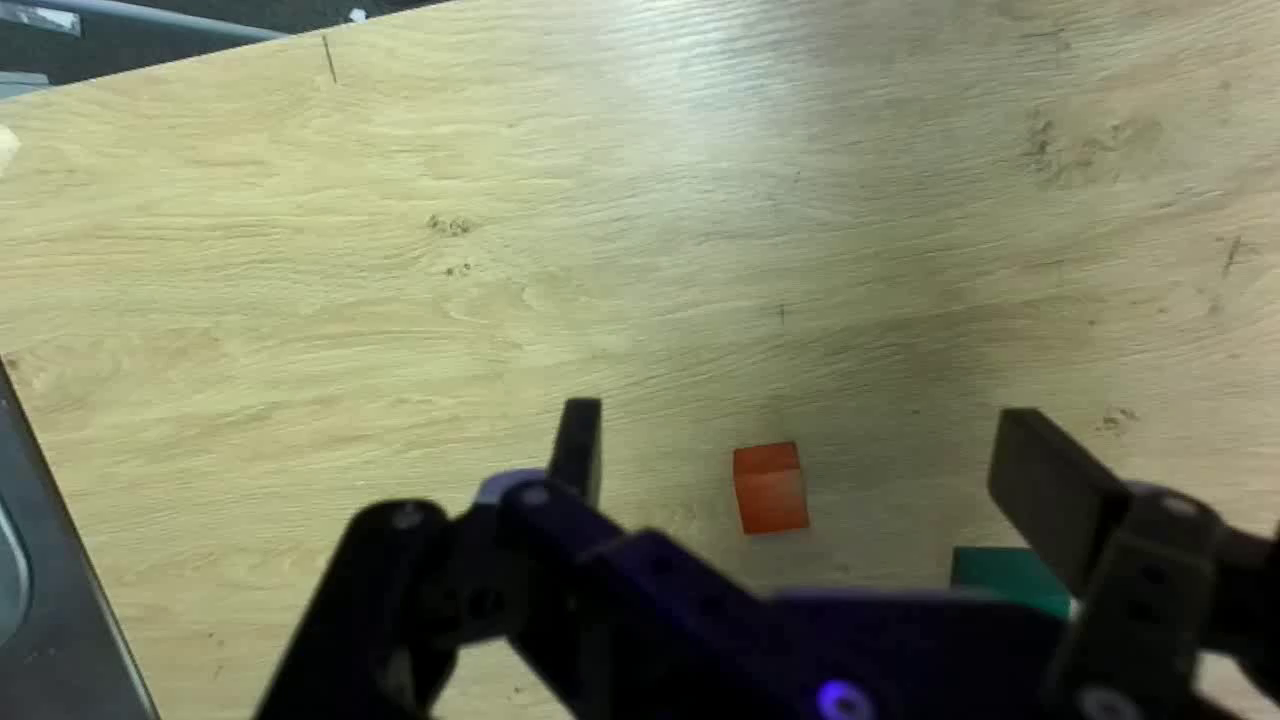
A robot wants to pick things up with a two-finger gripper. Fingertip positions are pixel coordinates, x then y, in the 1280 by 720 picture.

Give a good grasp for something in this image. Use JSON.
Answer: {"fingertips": [[720, 487], [818, 473]]}

